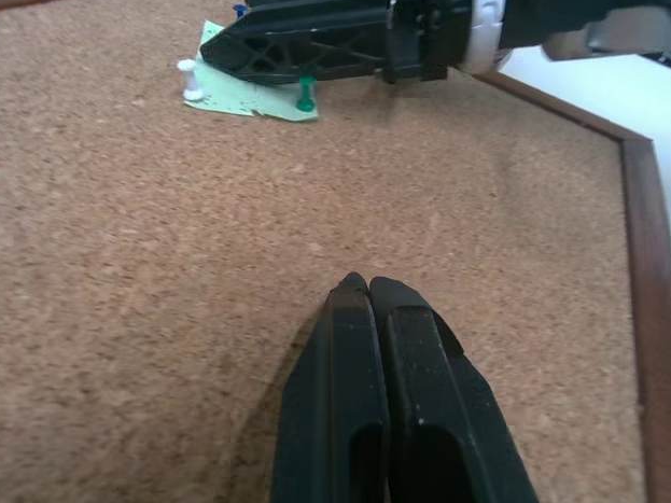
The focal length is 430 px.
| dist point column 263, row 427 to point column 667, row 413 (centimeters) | 10 |
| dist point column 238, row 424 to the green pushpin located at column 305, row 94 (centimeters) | 13 |
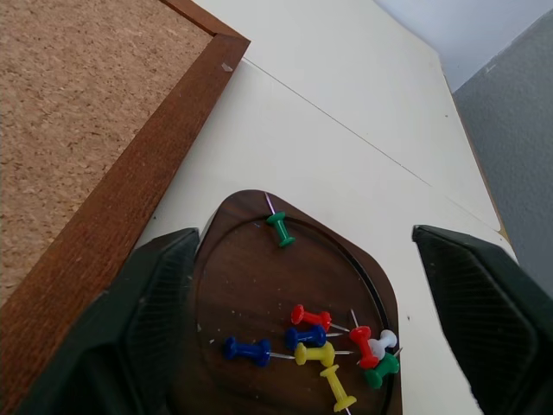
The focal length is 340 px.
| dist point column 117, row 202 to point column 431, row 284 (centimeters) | 10 |
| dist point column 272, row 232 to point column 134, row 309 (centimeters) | 9 |
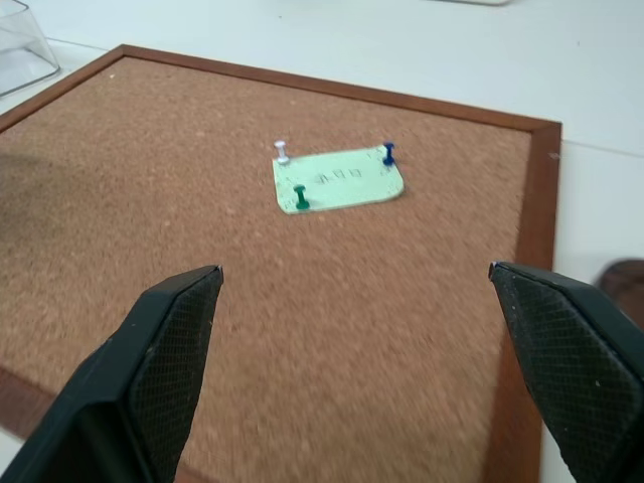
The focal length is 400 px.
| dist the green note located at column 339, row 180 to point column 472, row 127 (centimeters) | 11 |
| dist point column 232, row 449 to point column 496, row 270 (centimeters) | 11 |
